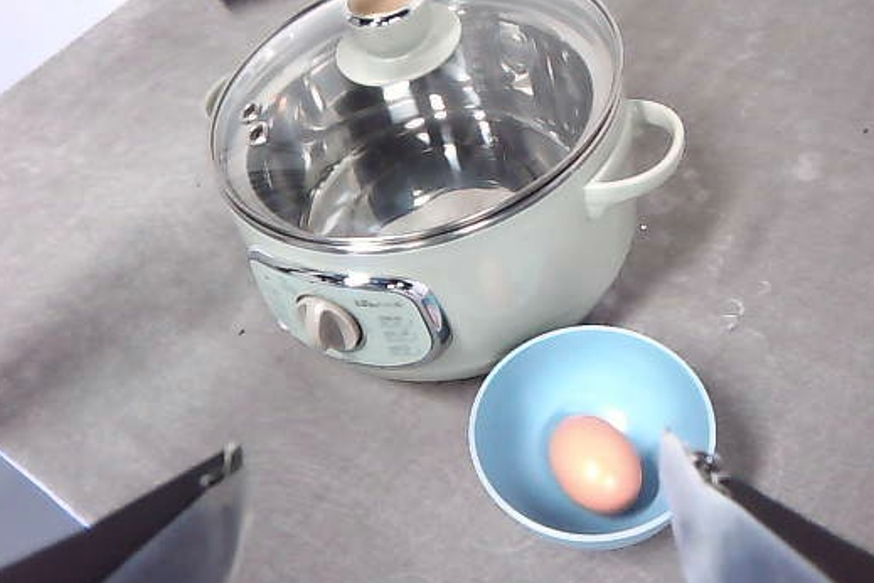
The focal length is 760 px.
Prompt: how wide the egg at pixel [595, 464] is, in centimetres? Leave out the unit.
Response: 5.4

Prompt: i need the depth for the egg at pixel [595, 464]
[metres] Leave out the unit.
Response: 0.379

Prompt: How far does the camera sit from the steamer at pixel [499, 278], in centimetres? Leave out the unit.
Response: 38.8

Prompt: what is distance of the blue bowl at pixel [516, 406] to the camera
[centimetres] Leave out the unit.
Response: 41.3

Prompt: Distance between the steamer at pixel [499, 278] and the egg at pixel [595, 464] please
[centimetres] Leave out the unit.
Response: 10.5

